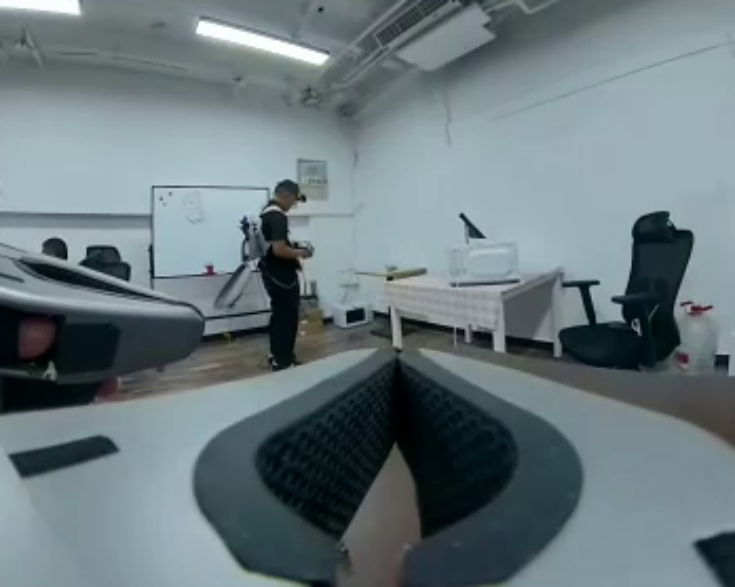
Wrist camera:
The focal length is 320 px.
Question: Please report the distance between the lens and the point at (229, 351). Answer in feet. Reply in plain English.
Answer: The camera depth at the point at (229, 351) is 11.0 ft.

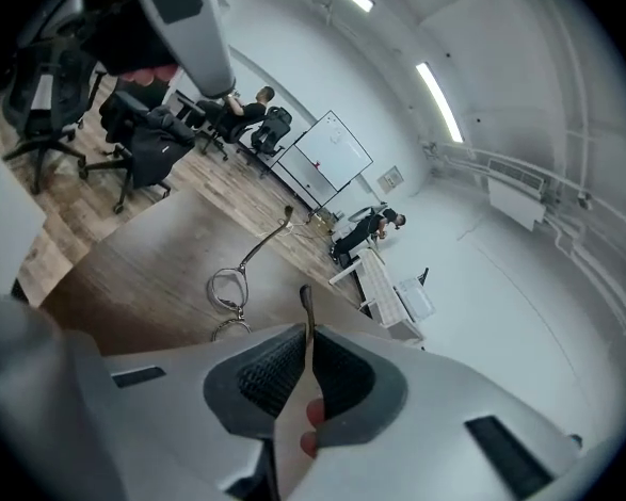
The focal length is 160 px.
Question: Please report the distance between the lens and the point at (259, 114). Answer in feet. Reply in plain English.
Answer: The camera depth at the point at (259, 114) is 5.1 ft.

